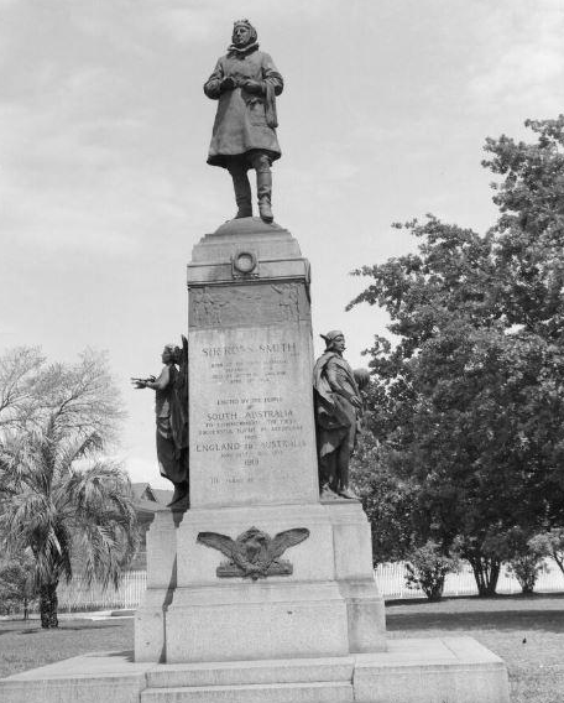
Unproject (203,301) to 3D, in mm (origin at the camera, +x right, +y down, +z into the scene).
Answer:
(-921, -587, 10722)

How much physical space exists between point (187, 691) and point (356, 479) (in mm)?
20328

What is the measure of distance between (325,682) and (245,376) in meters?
3.60

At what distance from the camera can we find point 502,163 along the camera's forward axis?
22.7 metres

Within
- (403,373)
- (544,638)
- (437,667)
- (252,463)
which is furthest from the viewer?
(403,373)

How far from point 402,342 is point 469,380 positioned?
478cm

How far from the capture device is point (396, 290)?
25100 millimetres

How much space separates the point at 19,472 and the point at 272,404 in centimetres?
1509

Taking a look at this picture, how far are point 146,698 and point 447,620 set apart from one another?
15.5 m

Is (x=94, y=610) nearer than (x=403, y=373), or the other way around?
(x=403, y=373)

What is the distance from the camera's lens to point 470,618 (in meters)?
22.6

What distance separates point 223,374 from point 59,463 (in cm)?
1512

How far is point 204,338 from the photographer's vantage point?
10.6m

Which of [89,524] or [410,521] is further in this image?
[410,521]

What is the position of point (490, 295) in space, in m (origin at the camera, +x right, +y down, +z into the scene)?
(4.78, -1.29, 20.97)

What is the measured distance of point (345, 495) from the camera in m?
10.5

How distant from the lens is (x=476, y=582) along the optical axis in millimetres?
39101

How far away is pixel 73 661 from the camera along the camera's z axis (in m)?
9.97

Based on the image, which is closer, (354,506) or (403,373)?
(354,506)

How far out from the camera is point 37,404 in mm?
37237

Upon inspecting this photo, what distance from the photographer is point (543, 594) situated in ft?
121

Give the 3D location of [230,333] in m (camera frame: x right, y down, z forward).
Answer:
(-0.59, -0.21, 10.54)

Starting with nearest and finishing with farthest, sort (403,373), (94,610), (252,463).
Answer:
(252,463)
(403,373)
(94,610)
